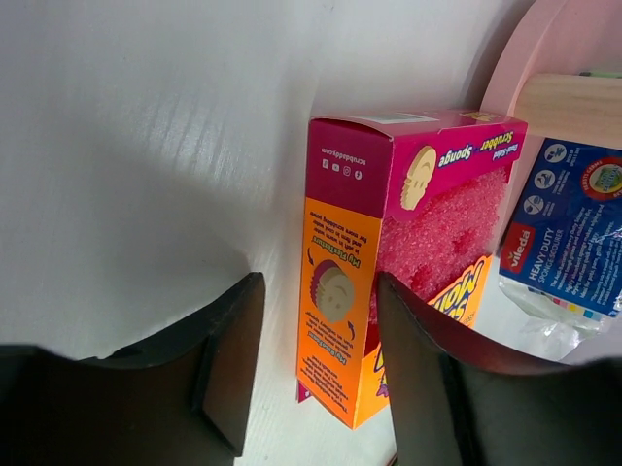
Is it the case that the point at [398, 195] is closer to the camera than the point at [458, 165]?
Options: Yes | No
Yes

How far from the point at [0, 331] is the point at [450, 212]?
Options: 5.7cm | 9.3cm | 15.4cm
15.4cm

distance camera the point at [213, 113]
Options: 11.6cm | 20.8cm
11.6cm

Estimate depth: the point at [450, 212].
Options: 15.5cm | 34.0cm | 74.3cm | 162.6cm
15.5cm

